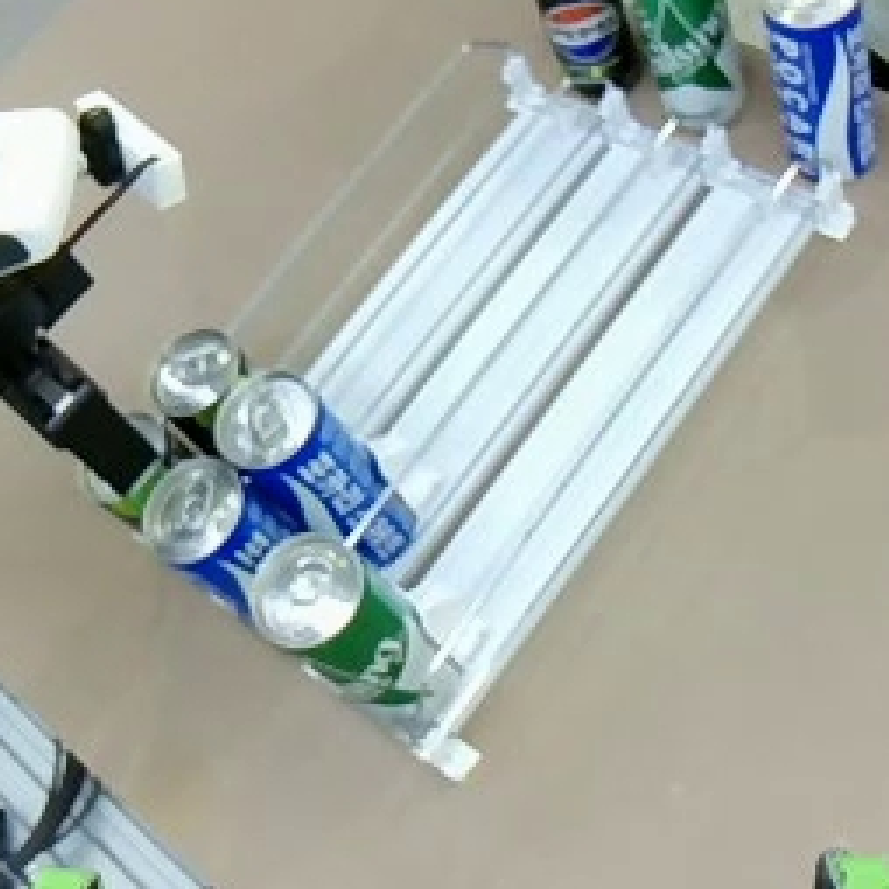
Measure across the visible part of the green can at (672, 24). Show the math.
True span ~ 5.0 cm
Edge pixels: (640, 34), (725, 10)
Apparent span = sqrt((725 - 640)**2 + (34 - 10)**2) = 88 px
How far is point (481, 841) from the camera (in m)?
0.611
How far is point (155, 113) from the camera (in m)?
0.918
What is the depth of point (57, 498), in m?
0.788
